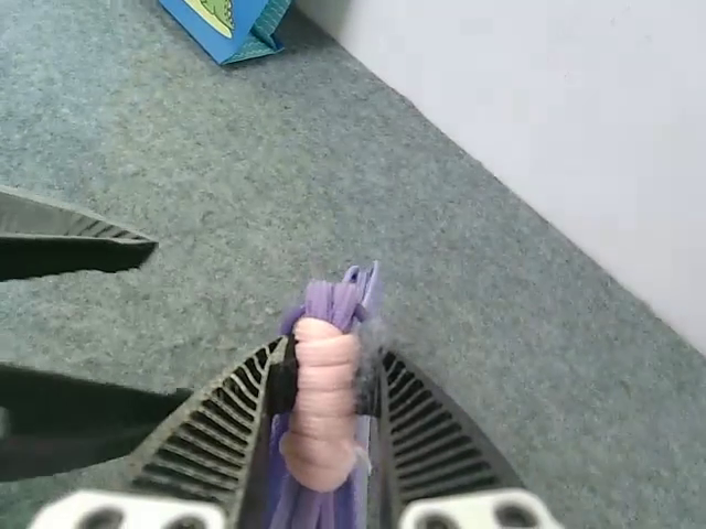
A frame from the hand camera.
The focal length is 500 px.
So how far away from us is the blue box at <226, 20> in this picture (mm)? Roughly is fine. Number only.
500

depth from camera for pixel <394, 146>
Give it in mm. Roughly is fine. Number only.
515

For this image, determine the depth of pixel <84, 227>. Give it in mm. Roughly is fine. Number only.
159

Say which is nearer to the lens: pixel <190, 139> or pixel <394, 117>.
pixel <190, 139>

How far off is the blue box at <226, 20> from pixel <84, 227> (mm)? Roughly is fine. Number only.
416

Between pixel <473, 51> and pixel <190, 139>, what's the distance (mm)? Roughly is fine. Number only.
279

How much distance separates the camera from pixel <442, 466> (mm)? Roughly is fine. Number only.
83

